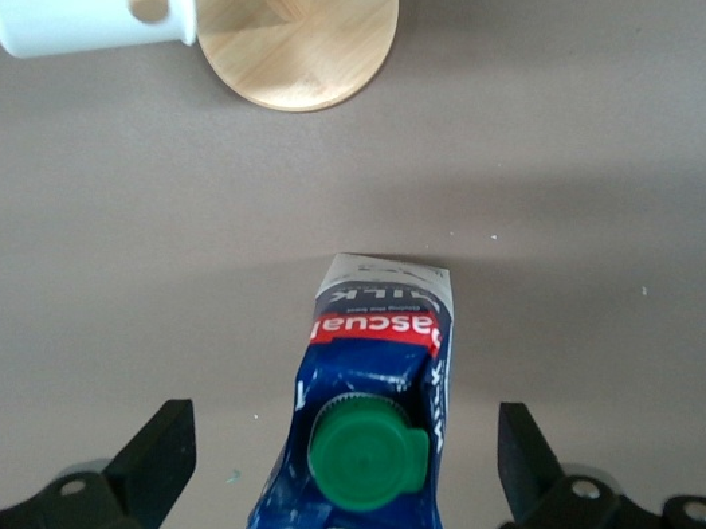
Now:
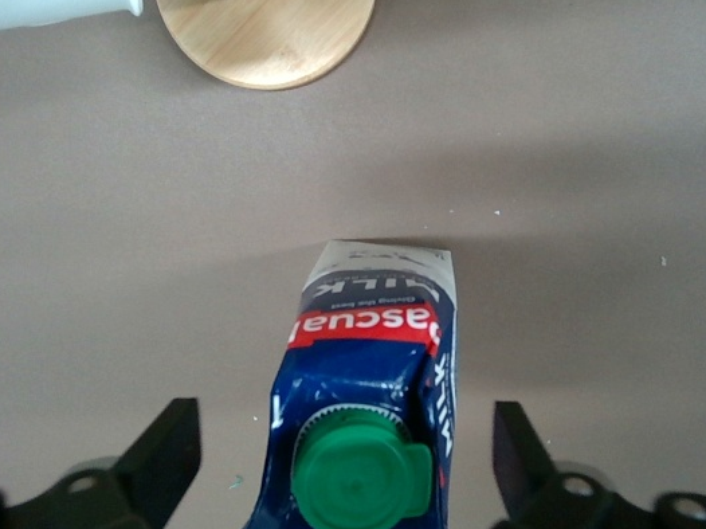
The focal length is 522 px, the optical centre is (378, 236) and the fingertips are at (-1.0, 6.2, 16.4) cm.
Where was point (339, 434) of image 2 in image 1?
[352, 416]
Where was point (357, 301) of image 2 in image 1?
[369, 307]
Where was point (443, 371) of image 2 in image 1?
[439, 376]
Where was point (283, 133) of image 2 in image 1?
[302, 152]
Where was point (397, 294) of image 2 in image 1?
[404, 303]
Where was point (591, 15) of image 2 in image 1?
[588, 63]
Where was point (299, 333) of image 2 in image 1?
[320, 331]
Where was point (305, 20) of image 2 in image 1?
[329, 52]
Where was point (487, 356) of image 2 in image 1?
[478, 370]
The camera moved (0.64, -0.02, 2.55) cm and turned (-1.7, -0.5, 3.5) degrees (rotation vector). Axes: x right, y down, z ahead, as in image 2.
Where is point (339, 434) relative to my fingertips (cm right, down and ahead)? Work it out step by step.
In image 1: (352, 416)
Lens distortion: small
Corrected for the turn = (352, 416) rotated by (1.7, 0.5, -3.5) degrees = (367, 400)
Parallax in y = 400 - 434 = -34 px
Pixels from centre = 400 - 236 = 164 px
Depth = (focal length × move down - pixels from centre × move ahead) / parallax = (522 × (-0.02) - 164 × 2.55) / (-34) = (-10.44 - 418.2) / (-34) = -428.64 / (-34) = 12.6 cm
Right of the camera = (x - centre x) × depth / focal length = (339 - 378) × 12.6 / 522 = -0.9 cm
Down from the camera = (y - centre y) × depth / focal length = (434 - 236) × 12.6 / 522 = 4.8 cm
From the fingertips = (right, down, depth) - fingertips = (-0.9, 4.8, 12.6) - (-1.0, 6.2, 16.4) = (0.1, -1.4, -3.8) cm
Between the fingers? maybe
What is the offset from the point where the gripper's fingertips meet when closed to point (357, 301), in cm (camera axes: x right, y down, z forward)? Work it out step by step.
In image 1: (369, 307)
Lens distortion: small
Corrected for the turn = (369, 307) rotated by (1.7, 0.5, -3.5) degrees = (377, 292)
Parallax in x = 377 - 357 = 20 px
Pixels from centre = 377 - 378 = -1 px
Depth = (focal length × move right - pixels from centre × move ahead) / parallax = (522 × 0.64 - (-1) × 2.55) / 20 = (334.08 - (-2.55)) / 20 = 336.63 / 20 = 16.8 cm
Right of the camera = (x - centre x) × depth / focal length = (357 - 378) × 16.8 / 522 = -0.7 cm
Down from the camera = (y - centre y) × depth / focal length = (301 - 236) × 16.8 / 522 = 2.1 cm
From the fingertips = (right, down, depth) - fingertips = (-0.7, 2.1, 16.8) - (-1.0, 6.2, 16.4) = (0.3, -4.1, 0.4) cm
Between the fingers? no
